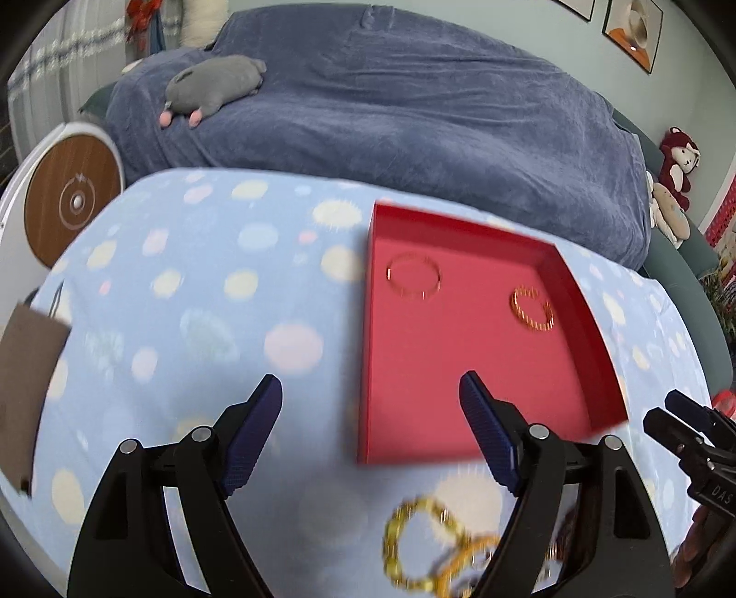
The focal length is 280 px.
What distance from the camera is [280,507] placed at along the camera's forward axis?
0.462ft

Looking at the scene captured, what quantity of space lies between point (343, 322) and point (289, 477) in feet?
0.442

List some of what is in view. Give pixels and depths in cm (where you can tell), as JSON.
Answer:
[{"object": "red plush monkey", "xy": [678, 161]}, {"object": "pale blue spotted cloth", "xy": [192, 294], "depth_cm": 23.2}, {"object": "blue-grey blanket", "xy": [414, 115], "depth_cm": 85.3}, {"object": "thin gold bracelet", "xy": [412, 277]}, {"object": "chunkier gold bracelet", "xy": [531, 307]}, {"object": "grey plush toy", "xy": [213, 88], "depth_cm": 64.1}]

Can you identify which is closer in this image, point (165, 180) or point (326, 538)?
point (326, 538)

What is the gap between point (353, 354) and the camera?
0.224 m

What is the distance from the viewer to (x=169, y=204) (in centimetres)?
31.4

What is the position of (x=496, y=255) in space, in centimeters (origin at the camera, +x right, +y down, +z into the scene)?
(16.0, -5.4, 32.7)

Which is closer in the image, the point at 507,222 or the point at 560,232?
the point at 507,222

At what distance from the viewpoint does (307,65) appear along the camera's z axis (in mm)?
875

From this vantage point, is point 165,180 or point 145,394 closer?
point 145,394

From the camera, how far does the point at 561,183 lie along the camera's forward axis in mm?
778

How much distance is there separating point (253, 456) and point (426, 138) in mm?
860

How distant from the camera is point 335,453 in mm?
172

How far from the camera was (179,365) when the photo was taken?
0.188m

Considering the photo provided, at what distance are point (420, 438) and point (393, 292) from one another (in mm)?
138

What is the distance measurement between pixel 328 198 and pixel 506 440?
35.6 centimetres

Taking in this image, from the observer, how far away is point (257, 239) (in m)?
0.292

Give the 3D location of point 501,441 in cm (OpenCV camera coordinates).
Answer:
(4.1, 4.4, 7.2)
